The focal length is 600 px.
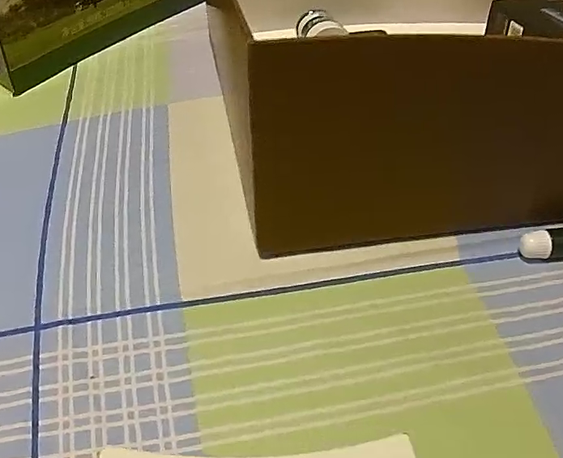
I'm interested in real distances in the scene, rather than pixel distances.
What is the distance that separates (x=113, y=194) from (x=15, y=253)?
63 millimetres

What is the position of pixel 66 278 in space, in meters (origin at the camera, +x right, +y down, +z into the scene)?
(-0.106, 0.022, 0.286)

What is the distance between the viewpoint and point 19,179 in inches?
13.31

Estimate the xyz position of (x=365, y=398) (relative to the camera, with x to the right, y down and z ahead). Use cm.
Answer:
(3.5, 6.9, 24.2)

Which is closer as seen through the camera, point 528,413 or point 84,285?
point 528,413

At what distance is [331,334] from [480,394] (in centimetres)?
7.1

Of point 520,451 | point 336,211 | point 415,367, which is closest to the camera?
point 520,451

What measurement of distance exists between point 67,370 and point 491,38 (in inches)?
8.84

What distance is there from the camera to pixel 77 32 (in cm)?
41.4

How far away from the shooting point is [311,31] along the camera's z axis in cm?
40.6

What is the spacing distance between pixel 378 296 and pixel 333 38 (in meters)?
0.124

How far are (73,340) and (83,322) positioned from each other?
1.0cm

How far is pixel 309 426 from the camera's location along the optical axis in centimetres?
23.2

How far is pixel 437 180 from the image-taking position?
274 mm

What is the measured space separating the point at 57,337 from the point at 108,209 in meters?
0.083

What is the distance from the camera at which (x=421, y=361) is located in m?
0.256

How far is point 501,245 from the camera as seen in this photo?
1.001ft

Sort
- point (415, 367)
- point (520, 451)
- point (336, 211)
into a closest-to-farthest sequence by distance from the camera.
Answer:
point (520, 451) < point (415, 367) < point (336, 211)

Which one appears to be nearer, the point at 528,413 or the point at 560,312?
the point at 528,413

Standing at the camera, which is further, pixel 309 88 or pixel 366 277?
pixel 366 277

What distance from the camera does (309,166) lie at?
0.256 metres

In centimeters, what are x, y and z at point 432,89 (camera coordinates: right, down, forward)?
(6.0, -5.8, 23.6)

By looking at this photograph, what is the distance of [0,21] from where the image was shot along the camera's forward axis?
35.8cm
